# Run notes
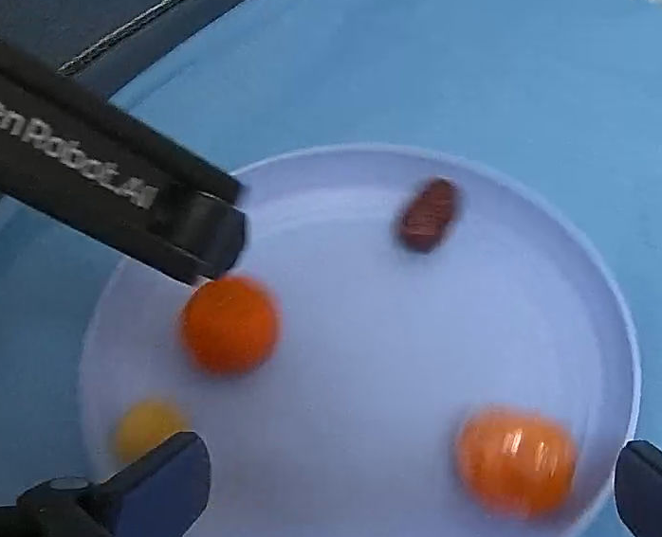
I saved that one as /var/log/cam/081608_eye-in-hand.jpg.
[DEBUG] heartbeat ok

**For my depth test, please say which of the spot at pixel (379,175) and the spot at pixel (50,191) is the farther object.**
spot at pixel (379,175)

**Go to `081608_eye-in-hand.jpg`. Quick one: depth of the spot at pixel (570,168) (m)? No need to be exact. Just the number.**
0.33

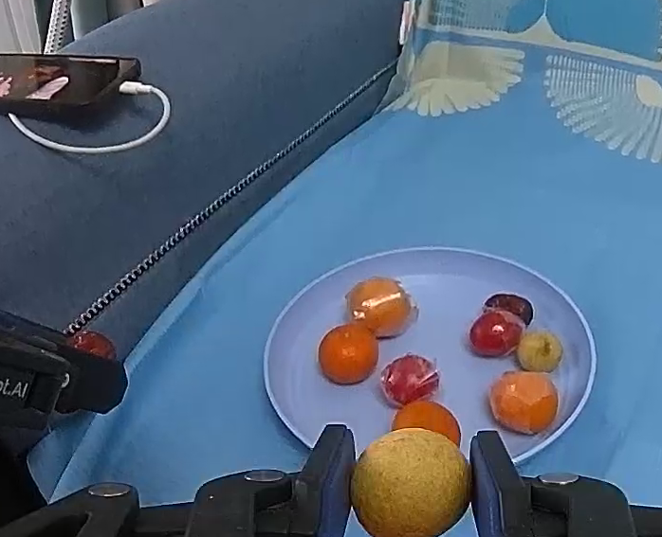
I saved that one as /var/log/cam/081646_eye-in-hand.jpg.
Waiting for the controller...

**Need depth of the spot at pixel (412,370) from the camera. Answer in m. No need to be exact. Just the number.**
0.39

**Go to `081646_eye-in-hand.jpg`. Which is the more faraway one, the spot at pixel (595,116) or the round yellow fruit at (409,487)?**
spot at pixel (595,116)

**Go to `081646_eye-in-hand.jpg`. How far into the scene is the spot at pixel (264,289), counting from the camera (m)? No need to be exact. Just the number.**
0.50

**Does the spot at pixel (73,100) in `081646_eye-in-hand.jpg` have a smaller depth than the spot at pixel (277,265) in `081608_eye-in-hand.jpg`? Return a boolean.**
false

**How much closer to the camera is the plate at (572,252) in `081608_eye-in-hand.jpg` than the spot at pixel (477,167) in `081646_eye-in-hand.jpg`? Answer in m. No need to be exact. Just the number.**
0.36

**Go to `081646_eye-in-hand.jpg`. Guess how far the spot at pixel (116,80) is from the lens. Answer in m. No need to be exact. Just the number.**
0.45

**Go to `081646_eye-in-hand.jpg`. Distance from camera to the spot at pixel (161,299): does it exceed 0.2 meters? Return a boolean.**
true

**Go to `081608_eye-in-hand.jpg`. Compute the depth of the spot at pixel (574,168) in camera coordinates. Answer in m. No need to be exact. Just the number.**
0.33

